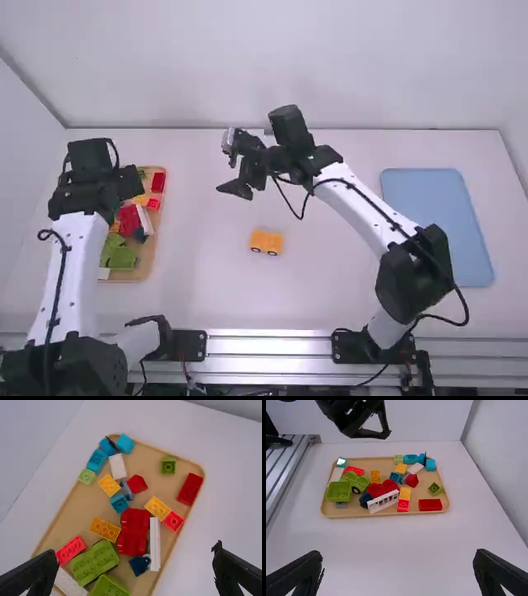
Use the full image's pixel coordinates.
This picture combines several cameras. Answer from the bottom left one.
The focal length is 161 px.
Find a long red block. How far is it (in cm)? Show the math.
Pixel: (190, 488)
Edges: (183, 503), (196, 475)
Apparent span = √((196 − 183)² + (503 − 475)²) = 31 px
Physical span ≈ 6.6 cm
Distance from the camera = focal length × physical span ÷ apparent span = 161 × 6.6 ÷ 31 = 34.3 cm
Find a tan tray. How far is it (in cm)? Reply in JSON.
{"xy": [91, 508], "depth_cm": 37.5}
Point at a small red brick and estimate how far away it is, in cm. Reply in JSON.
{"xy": [173, 520], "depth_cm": 32.1}
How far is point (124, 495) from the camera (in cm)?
35.6
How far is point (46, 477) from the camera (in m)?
0.424
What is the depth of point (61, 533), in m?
0.369
